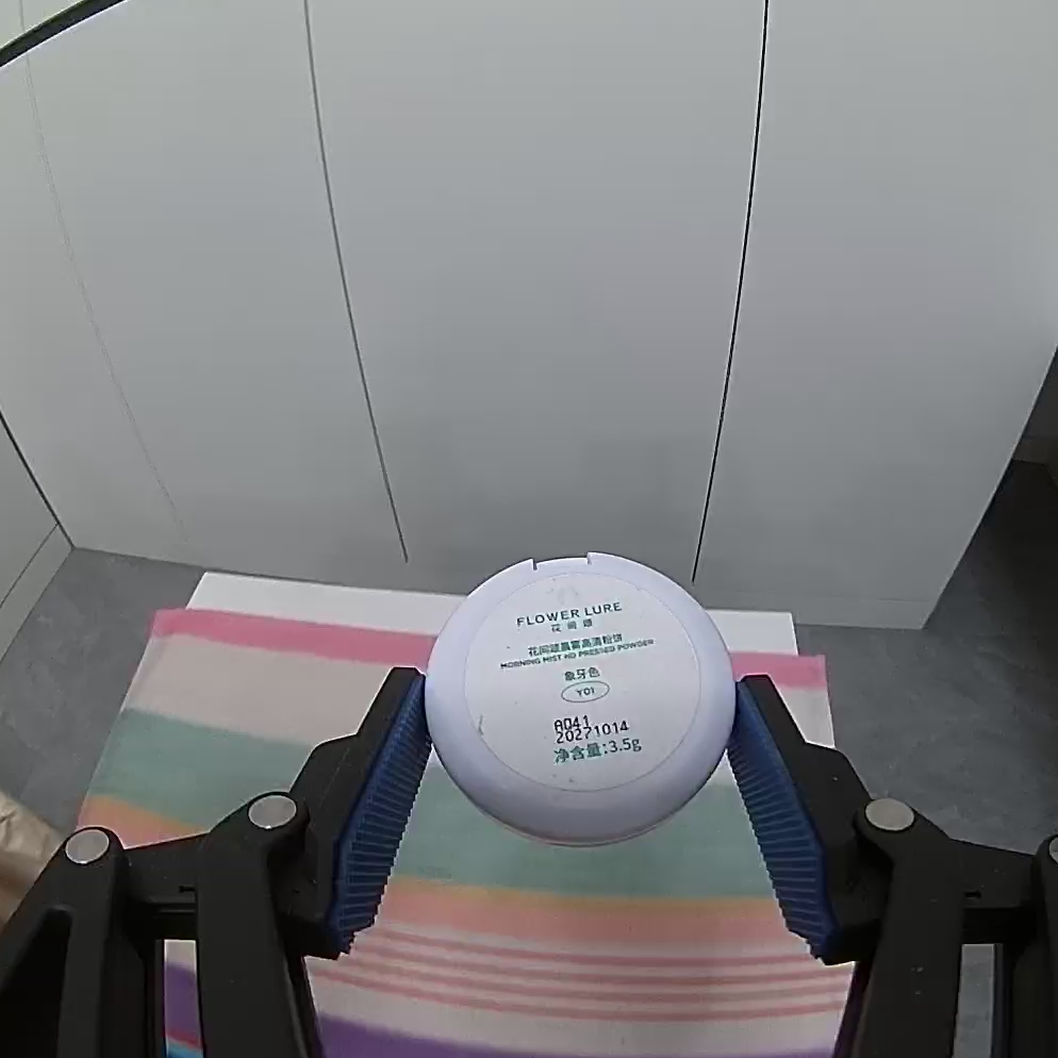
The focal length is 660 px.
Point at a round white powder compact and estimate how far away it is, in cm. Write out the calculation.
Pixel: (579, 679)
Edges: (427, 717), (732, 683)
Apparent size = sqrt((732 - 427)^2 + (717 - 683)^2) = 307 px
Physical size ≈ 5.6 cm
Depth = focal length * physical size / apparent size = 660 * 5.6 / 307 = 12.0 cm
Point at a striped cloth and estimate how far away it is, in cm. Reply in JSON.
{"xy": [609, 1029], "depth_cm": 30.1}
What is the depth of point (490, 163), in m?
0.611
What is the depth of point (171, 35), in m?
0.493
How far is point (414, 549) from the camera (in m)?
1.044
